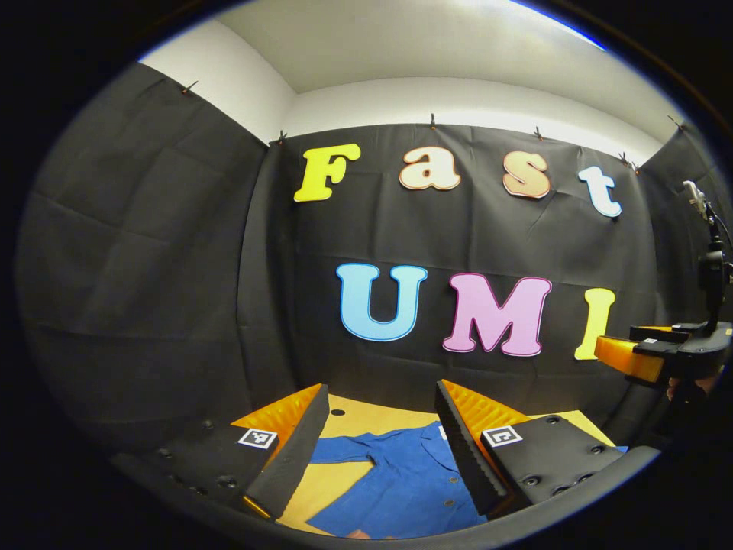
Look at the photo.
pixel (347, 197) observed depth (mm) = 956
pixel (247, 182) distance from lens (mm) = 982
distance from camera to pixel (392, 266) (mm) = 875
